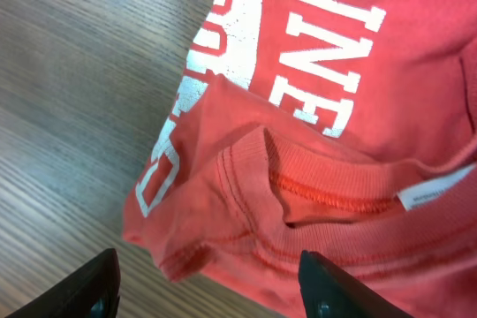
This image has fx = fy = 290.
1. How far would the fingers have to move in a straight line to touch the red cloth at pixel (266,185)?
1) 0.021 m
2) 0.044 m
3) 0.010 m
2
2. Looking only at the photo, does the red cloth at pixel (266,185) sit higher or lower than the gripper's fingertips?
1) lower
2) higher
2
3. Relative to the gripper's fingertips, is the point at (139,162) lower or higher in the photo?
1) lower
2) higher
2
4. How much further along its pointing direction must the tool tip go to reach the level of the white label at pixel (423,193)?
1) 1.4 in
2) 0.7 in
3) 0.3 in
1
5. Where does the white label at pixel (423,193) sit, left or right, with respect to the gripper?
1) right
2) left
1
